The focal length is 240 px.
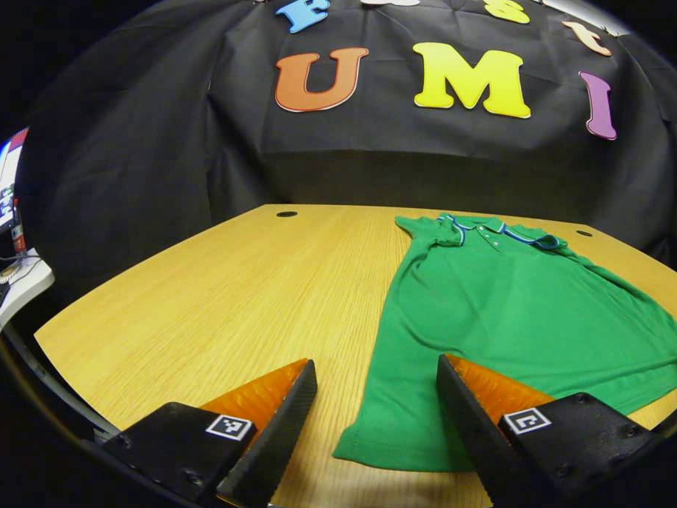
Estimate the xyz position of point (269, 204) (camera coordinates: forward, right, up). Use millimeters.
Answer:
(736, -228, 182)

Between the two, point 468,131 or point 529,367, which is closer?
point 529,367

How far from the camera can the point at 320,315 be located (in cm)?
23.0

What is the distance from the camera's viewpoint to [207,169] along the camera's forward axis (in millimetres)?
684

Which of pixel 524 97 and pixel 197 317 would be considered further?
pixel 524 97

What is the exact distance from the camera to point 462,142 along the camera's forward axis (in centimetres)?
51.0

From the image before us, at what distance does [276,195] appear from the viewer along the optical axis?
718mm

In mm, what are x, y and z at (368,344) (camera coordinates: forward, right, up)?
(188, 24, -88)

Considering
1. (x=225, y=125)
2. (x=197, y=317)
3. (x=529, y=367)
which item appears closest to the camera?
(x=529, y=367)

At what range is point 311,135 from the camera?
61.6 centimetres

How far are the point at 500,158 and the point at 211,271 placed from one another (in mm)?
728

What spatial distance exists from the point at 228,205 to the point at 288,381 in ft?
2.538

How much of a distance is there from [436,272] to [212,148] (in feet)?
2.656

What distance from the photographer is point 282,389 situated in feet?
0.344

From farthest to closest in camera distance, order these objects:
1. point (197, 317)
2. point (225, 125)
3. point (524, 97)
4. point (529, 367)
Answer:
1. point (225, 125)
2. point (524, 97)
3. point (197, 317)
4. point (529, 367)

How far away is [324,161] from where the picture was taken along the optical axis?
64.0 cm

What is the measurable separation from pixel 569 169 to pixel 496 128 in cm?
29.4

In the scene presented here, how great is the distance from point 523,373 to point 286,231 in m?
0.464

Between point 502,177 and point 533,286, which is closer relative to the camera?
point 533,286

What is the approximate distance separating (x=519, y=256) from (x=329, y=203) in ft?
1.765

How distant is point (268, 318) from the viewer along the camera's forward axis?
0.739 feet

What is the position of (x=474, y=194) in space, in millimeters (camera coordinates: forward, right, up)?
(565, 376, 193)

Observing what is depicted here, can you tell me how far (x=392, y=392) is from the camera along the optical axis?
0.440 feet
